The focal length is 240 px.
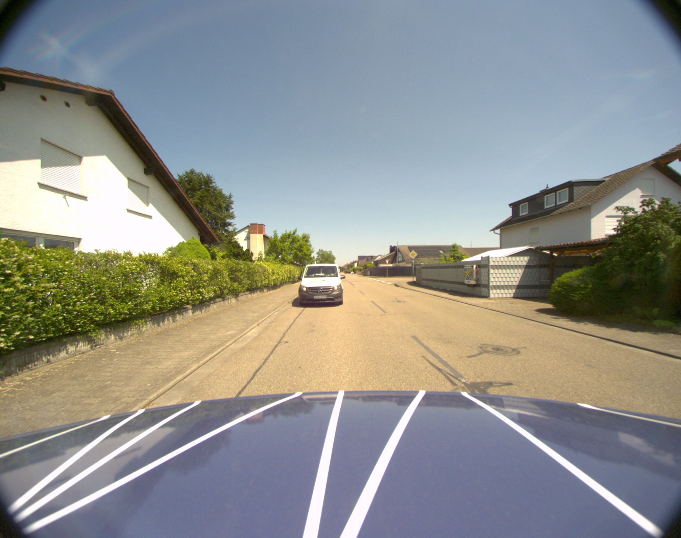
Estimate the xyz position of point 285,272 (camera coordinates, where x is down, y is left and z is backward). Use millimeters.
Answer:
(46, 4862, -20549)

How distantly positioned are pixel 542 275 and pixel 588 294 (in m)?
5.55

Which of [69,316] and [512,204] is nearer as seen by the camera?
[69,316]

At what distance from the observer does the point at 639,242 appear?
20.2 ft

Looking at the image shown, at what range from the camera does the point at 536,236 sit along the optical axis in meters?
21.1

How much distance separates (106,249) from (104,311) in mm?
5593

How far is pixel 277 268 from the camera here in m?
17.9

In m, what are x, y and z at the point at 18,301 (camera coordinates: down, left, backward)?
(0.40, 4.40, -3.25)

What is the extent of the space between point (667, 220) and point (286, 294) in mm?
15901

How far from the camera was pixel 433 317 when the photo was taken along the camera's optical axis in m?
8.17

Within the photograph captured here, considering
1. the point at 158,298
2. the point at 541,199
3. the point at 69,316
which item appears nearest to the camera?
the point at 69,316

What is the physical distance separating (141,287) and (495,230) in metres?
29.2

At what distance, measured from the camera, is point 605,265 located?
23.2ft

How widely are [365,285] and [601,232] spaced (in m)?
17.9

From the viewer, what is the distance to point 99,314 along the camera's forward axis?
4.82 m

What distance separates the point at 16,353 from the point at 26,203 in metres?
6.11

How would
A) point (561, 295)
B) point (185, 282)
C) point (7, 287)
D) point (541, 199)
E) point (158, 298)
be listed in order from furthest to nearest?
point (541, 199) → point (561, 295) → point (185, 282) → point (158, 298) → point (7, 287)

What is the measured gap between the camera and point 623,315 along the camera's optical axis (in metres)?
6.66

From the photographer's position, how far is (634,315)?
6.44m

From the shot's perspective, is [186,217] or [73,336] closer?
[73,336]

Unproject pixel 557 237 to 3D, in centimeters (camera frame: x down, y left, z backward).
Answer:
(-268, -1716, -1901)

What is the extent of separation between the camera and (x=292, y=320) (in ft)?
26.5

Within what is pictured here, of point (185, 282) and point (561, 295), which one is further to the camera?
point (561, 295)
